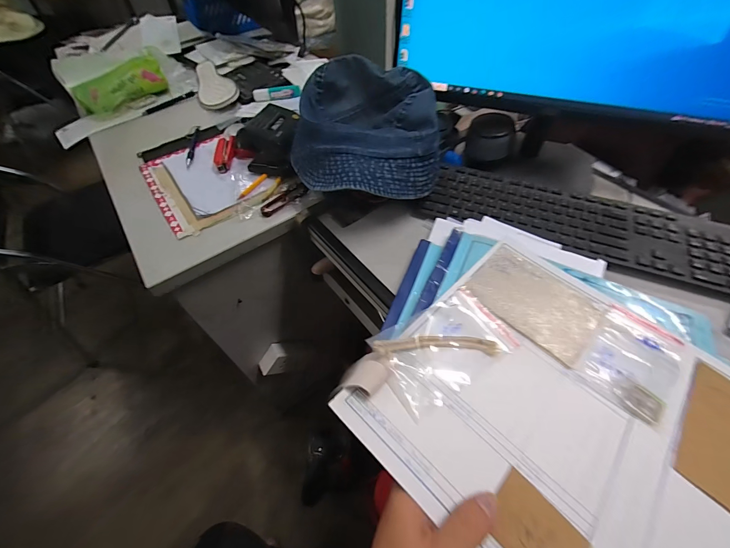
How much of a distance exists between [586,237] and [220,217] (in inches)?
21.41

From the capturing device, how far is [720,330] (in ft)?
1.219

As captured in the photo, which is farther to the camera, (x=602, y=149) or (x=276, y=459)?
(x=602, y=149)

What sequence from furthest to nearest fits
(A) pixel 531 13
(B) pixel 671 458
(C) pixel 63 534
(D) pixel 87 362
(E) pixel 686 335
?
(D) pixel 87 362, (C) pixel 63 534, (A) pixel 531 13, (E) pixel 686 335, (B) pixel 671 458

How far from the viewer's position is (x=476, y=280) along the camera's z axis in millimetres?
366

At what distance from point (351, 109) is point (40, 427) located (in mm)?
1287

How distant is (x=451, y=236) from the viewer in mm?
428

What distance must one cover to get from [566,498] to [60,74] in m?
1.164

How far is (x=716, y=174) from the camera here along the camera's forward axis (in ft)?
4.471

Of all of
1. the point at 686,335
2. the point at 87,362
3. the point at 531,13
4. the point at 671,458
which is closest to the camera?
the point at 671,458

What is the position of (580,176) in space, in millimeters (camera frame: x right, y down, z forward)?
(362, -165, 544)

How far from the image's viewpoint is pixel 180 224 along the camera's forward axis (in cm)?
50.6

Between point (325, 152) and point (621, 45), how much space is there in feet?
1.335

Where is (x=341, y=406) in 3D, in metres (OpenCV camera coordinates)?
(-0.019, 0.108, 0.260)

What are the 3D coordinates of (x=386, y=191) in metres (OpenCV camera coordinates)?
(0.028, -0.107, 0.418)

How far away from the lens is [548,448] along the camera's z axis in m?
0.264

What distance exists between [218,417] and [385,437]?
3.122 feet

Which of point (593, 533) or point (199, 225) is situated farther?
point (199, 225)

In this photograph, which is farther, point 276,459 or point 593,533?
point 276,459

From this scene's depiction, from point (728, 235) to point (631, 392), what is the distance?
1.043ft

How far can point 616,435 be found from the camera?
0.274m

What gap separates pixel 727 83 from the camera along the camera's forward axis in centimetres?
38.9

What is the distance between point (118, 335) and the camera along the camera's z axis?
1.158 m
